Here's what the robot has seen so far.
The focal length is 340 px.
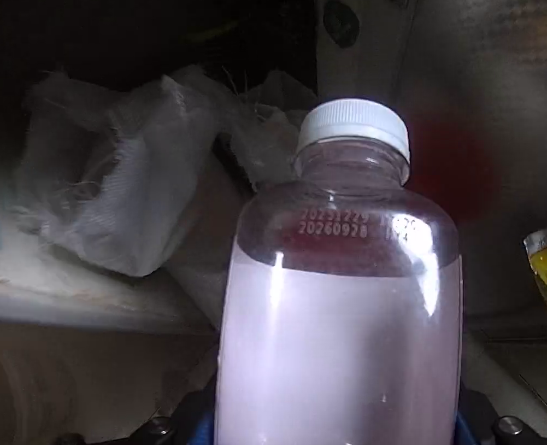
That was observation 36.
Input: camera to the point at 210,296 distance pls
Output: 57.0 cm
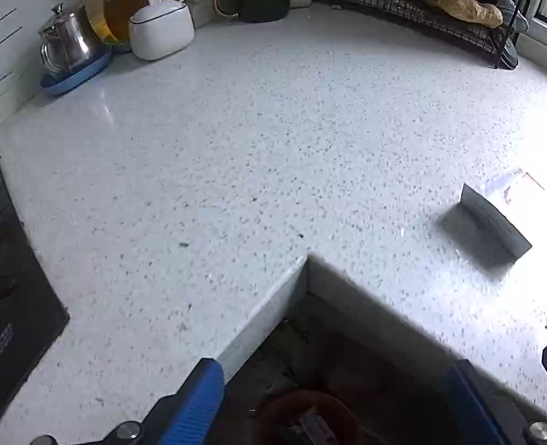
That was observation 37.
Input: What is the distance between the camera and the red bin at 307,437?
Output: 68.5 cm
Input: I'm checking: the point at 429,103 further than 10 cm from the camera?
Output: yep
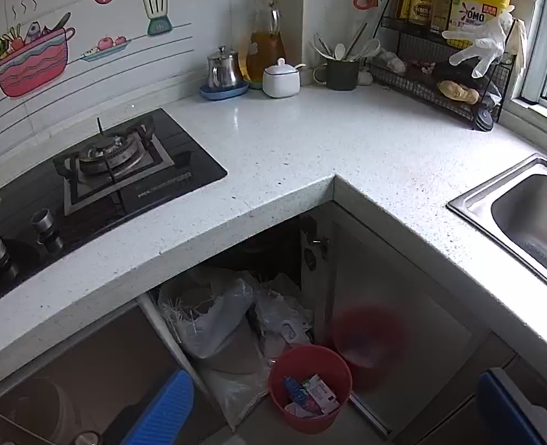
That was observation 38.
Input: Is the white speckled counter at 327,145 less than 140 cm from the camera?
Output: yep
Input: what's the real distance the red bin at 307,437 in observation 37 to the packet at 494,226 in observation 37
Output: 71.5 cm
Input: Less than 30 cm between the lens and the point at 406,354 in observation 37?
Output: yep
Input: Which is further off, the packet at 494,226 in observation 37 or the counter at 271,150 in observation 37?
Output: the counter
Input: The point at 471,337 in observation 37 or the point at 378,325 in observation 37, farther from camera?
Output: the point at 378,325 in observation 37
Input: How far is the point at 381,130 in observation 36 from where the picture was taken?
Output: 9.4 cm
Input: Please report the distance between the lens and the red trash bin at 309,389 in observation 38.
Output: 89.0 cm
